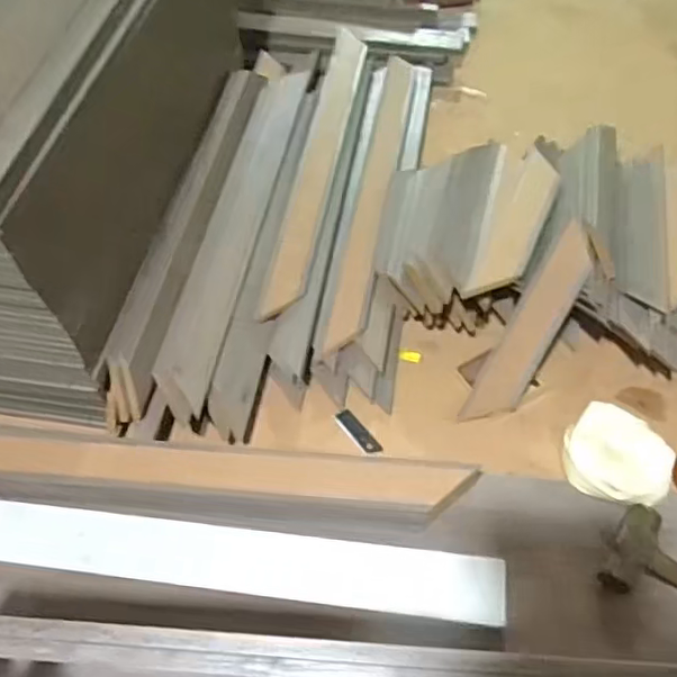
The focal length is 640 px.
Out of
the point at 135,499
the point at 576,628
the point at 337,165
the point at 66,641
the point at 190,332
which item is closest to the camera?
the point at 66,641

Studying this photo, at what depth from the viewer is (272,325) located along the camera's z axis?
0.66 meters

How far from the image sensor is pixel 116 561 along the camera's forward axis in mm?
563

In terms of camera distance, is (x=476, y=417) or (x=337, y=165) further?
(x=337, y=165)

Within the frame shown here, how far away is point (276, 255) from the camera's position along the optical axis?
2.305 feet

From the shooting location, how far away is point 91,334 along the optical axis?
571mm

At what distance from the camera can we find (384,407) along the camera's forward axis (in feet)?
2.10

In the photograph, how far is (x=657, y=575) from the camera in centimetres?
51.6

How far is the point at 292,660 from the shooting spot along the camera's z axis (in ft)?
1.00

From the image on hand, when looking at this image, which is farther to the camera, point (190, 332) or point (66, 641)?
point (190, 332)

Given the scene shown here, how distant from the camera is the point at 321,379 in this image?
2.126ft

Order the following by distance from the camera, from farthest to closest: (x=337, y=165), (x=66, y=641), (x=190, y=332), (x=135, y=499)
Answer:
(x=337, y=165)
(x=190, y=332)
(x=135, y=499)
(x=66, y=641)

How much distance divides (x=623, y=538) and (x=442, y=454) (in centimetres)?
16.8

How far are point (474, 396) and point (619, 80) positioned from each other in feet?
1.92

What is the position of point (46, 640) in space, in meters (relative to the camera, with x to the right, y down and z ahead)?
(-0.143, 0.147, 0.313)

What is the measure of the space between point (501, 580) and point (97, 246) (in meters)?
0.45

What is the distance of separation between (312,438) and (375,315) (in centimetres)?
14.4

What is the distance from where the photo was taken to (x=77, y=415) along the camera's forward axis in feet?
2.07

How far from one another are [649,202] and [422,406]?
1.030ft

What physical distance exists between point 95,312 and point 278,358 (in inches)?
7.06

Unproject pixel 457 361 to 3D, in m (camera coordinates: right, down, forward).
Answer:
(0.121, 0.023, 0.652)

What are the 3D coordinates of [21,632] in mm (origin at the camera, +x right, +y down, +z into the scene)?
(-155, 144, 314)
